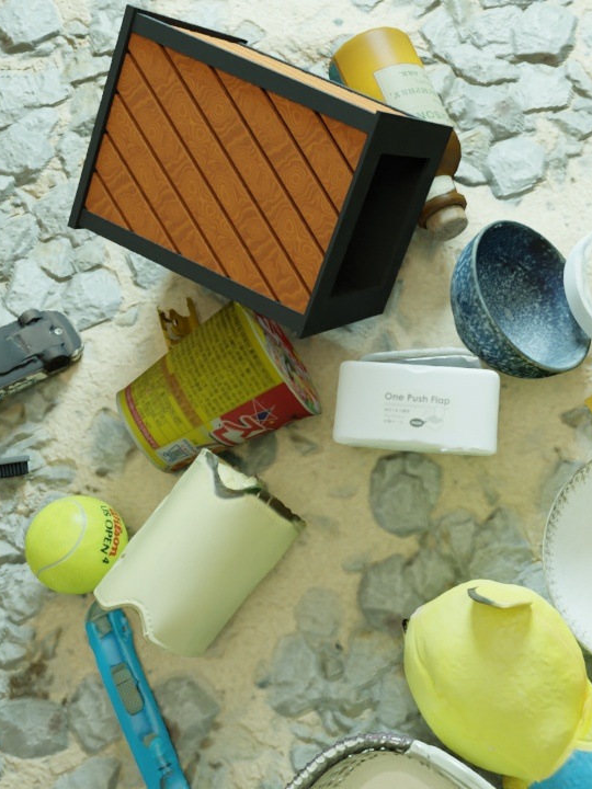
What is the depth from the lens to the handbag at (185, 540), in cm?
64.6
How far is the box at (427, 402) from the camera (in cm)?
67.3
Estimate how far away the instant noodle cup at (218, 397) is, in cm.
68.7
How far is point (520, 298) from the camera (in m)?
0.667
